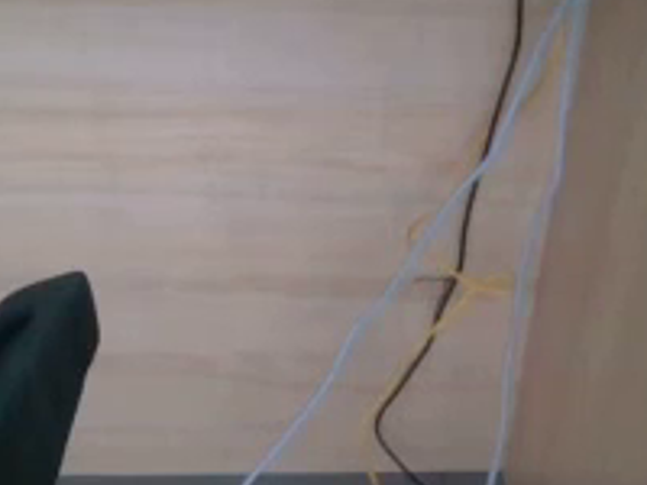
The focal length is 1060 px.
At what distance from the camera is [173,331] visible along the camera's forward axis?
1.146 meters

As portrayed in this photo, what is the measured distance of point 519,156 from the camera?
0.973 m

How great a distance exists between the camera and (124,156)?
1.010 m

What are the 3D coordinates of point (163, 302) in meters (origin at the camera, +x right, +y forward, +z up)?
(-0.155, 1.119, -0.063)

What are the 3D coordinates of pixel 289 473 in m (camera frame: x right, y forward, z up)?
(-0.035, 1.278, -0.275)

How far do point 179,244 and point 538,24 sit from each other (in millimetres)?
400

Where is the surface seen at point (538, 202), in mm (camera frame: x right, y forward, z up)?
(204, 1008, 36)

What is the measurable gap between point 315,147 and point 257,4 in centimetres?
14.2

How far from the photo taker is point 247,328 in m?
1.138

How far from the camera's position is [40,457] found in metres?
0.119

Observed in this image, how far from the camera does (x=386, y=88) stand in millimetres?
947

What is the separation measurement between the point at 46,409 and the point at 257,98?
855 mm

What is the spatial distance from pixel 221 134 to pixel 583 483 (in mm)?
435

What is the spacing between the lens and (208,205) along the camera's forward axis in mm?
1038

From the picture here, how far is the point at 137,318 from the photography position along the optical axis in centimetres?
113.8

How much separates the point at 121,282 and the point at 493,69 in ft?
1.401

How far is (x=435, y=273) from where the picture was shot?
1.076m
